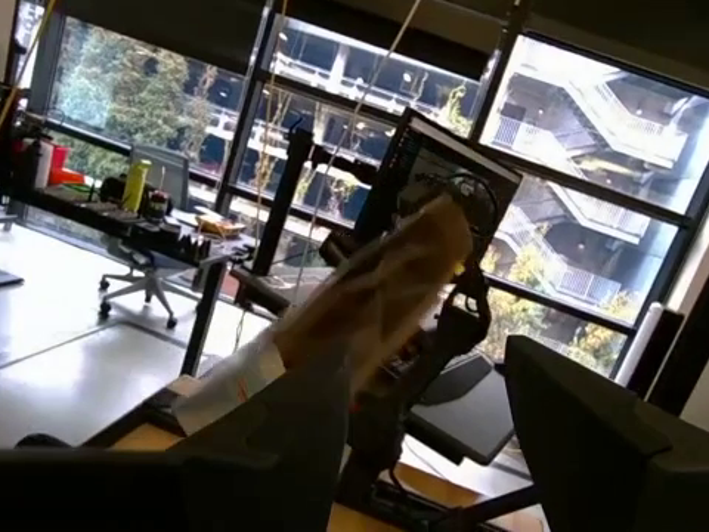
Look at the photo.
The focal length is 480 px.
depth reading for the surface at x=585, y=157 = 3.16 metres
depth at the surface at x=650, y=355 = 2.46 metres
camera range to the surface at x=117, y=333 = 2.78 metres
